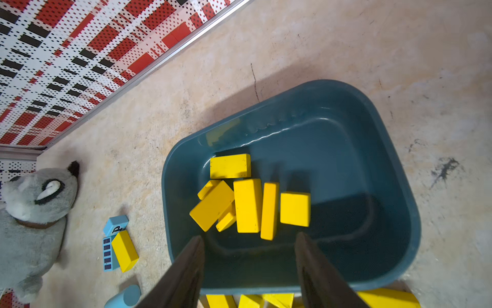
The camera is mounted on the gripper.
The yellow plank at pixel [233, 166] — how far ahead of the fingertips along the approach axis in inches?
5.6
In the wrist camera, up or down from the end effector centerline, how far is the dark teal plastic tub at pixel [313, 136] in inches? Positive means up.
+0.3
How far sideways must you move the gripper to be aligned with the yellow plank at pixel [233, 166] in inches? Use signs: + is left.
+0.8
Is the dark teal plastic tub to your left, gripper-wise?
No
Would the hand remain short of the dark teal plastic tub following a 2.2 inches forward move along its axis?
Yes
